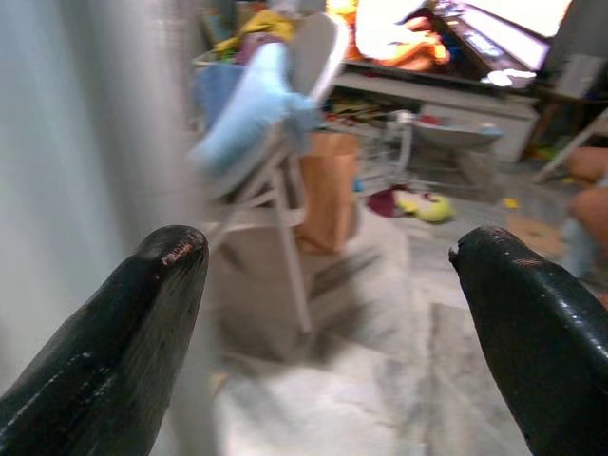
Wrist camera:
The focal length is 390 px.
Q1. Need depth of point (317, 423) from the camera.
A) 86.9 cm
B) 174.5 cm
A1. A)

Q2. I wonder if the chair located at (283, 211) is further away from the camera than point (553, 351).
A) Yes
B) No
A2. A)

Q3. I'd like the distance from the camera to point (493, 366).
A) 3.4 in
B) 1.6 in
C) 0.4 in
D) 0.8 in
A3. A)

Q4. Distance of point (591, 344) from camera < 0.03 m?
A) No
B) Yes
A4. A)

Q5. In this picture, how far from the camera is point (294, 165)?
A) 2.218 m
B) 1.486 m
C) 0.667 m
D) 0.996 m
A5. D)

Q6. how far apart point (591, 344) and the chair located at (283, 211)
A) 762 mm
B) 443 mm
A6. A)

